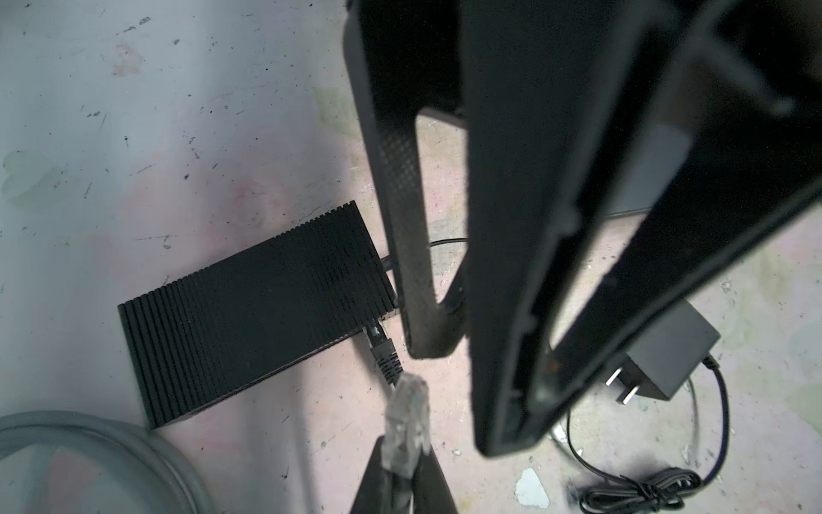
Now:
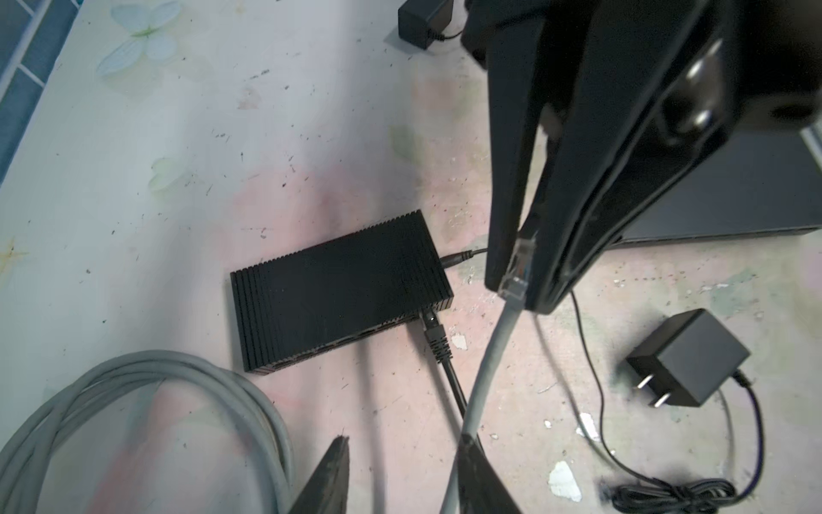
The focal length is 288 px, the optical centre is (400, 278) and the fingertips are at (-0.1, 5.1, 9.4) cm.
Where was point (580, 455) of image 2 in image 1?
[547, 459]
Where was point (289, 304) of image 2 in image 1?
[199, 338]
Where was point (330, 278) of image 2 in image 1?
[249, 299]
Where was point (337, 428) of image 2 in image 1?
[280, 468]
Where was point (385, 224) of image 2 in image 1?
[317, 221]
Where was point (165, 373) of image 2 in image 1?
[48, 441]
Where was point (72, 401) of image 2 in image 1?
out of view
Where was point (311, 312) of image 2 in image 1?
[228, 345]
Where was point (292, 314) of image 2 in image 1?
[204, 350]
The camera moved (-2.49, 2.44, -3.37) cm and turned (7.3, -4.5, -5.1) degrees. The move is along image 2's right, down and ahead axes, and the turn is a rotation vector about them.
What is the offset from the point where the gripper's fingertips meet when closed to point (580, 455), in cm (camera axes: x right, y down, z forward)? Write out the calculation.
Same point in image 1: (547, 459)
Lens distortion: small
Corrected for the turn = (547, 459) rotated by (-7.3, 4.5, 5.1) degrees = (573, 541)
Parallax in y = 541 - 455 = 86 px
Pixels from centre = 541 - 278 = 263 px
Depth = (focal length * move down - pixels from centre * move ahead) / parallax = (288 * 2.44 - 263 * (-3.37)) / 86 = (702.72 - (-886.31)) / 86 = 1589.03 / 86 = 18.5 cm
Right of the camera ≈ 11.6 cm
Down from the camera ≈ 10.6 cm
From the fingertips = (right, down, depth) - fingertips = (11.6, 10.6, 18.5) - (-0.1, 5.1, 9.4) = (11.7, 5.5, 9.1) cm
Is that point where the fingertips would close? no
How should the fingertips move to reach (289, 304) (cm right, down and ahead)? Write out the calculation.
Same point in image 1: (199, 338)
Lens distortion: small
Corrected for the turn = (199, 338) rotated by (-7.3, 4.5, 5.1) degrees = (220, 356)
Parallax in x = 220 - 289 = -69 px
Pixels from centre = 220 - 400 = -180 px
Depth = (focal length * move right - pixels from centre * move ahead) / parallax = (288 * (-2.49) - (-180) * (-3.37)) / (-69) = (-717.12 - 606.6) / (-69) = -1323.72 / (-69) = 19.2 cm
Right of the camera = (x - centre x) * depth / focal length = (289 - 400) * 19.2 / 288 = -7.4 cm
Down from the camera = (y - centre y) * depth / focal length = (304 - 278) * 19.2 / 288 = 1.7 cm
From the fingertips = (right, down, depth) - fingertips = (-7.4, 1.7, 19.2) - (-0.1, 5.1, 9.4) = (-7.3, -3.4, 9.8) cm
Is that point where the fingertips would close? no
